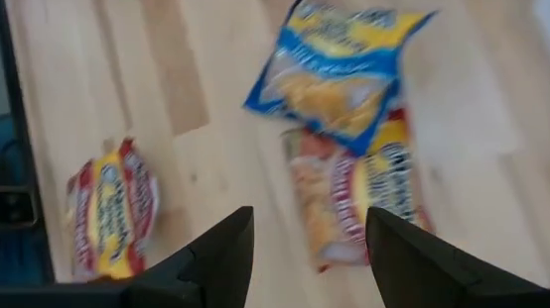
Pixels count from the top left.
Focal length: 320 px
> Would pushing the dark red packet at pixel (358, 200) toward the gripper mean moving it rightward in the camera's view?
No
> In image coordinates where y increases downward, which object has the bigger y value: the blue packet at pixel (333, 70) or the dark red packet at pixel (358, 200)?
The dark red packet
